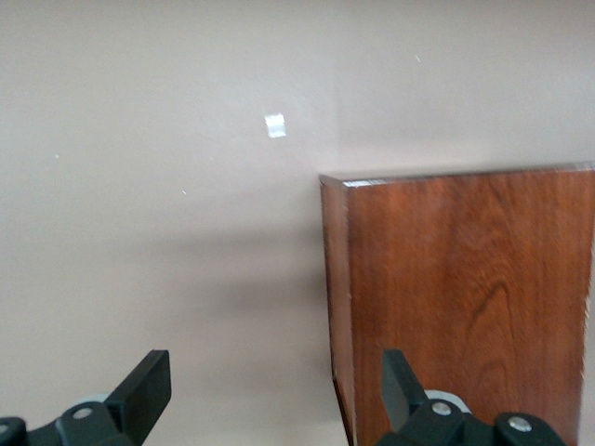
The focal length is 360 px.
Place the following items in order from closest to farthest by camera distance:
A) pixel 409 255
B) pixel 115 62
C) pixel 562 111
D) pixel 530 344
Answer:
pixel 409 255 → pixel 530 344 → pixel 115 62 → pixel 562 111

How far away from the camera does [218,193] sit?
0.536m

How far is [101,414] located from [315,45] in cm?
51.5

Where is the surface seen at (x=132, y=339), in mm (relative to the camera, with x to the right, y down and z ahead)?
(-265, 178, 566)

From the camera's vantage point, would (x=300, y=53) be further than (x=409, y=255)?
Yes

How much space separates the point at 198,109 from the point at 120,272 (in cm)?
27.3

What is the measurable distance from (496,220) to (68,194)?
559 mm

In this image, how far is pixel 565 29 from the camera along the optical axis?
1.738 ft

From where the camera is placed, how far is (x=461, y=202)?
347 mm

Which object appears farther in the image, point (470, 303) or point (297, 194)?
point (297, 194)

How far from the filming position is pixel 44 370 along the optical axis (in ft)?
1.852

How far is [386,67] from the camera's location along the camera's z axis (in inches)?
20.51

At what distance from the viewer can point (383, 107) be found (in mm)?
531

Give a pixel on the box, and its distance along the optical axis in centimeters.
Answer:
(465,297), 36.6 centimeters

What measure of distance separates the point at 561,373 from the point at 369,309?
0.234 m

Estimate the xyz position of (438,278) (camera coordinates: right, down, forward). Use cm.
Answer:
(13.8, 5.1, 35.9)

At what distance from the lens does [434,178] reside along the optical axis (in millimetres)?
342

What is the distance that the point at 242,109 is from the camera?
1.695 ft
